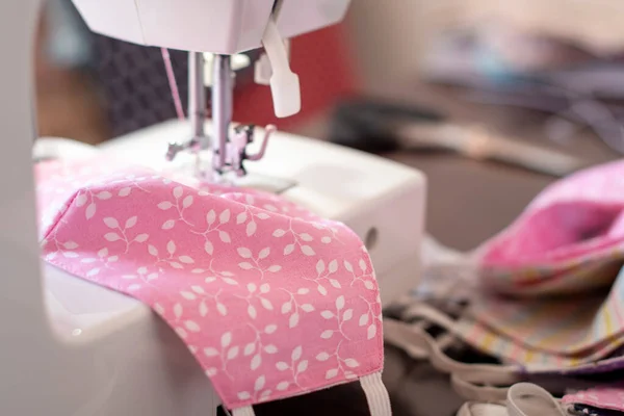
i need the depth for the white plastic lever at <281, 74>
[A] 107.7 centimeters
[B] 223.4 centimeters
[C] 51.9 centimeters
C
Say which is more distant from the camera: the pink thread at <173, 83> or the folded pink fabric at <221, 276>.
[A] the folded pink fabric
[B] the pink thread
B
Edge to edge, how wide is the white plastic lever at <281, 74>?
1.0 centimeters.
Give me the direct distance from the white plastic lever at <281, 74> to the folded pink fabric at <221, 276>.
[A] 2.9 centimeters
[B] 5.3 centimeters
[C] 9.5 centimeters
C
